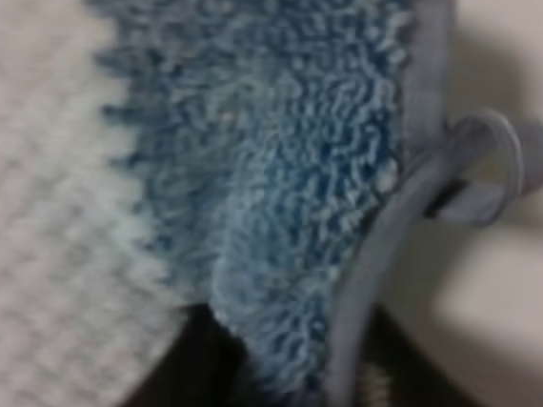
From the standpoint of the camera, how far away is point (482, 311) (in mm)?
126

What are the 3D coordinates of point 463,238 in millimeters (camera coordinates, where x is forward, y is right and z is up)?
(126, 41, -8)

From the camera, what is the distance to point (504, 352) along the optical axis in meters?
0.126

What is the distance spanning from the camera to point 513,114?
0.405ft

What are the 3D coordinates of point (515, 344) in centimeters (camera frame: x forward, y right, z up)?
(12.5, 5.2, -3.0)

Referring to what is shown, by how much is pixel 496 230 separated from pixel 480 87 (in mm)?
30

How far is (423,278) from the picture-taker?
127 mm

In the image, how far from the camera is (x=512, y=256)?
124 millimetres

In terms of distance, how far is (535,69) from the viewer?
123mm

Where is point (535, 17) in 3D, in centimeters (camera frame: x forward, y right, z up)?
(12.2, 5.5, 3.9)

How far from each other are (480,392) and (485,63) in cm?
7.0

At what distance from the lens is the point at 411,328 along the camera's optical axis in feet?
0.418

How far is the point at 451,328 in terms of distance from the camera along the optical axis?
0.415 ft

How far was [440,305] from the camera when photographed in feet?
0.415
